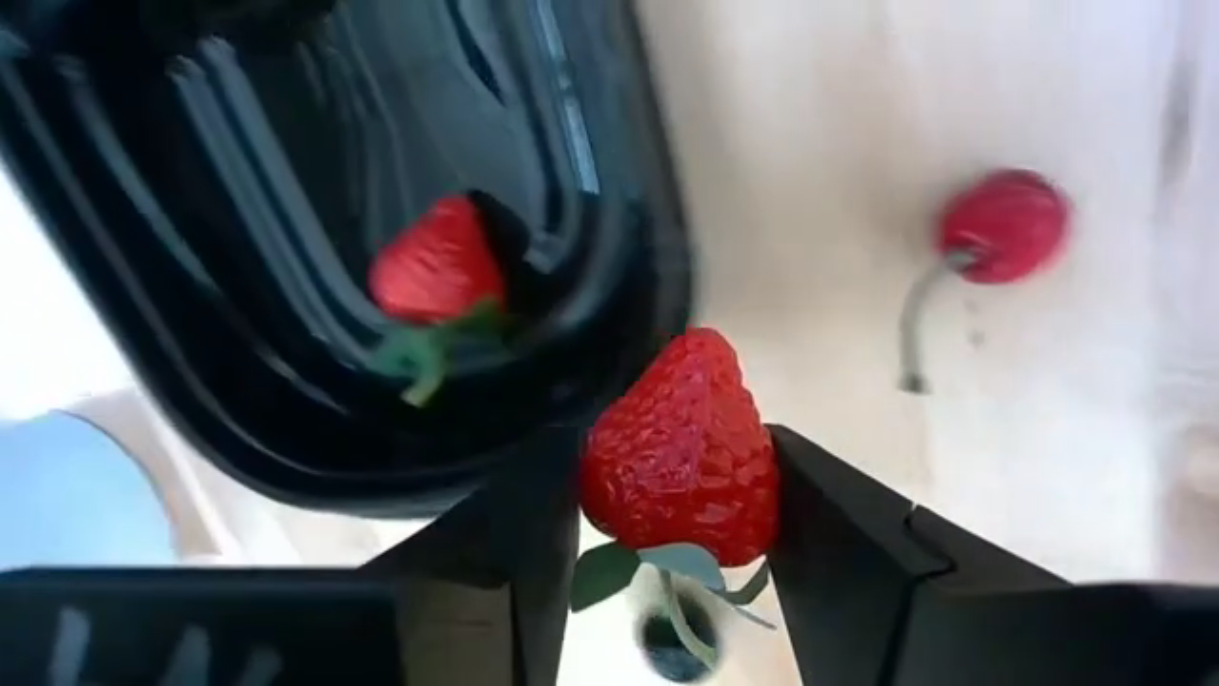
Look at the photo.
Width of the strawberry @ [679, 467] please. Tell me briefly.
Something like 2.6 cm.
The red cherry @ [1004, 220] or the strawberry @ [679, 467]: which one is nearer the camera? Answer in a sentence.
The closer one is the strawberry.
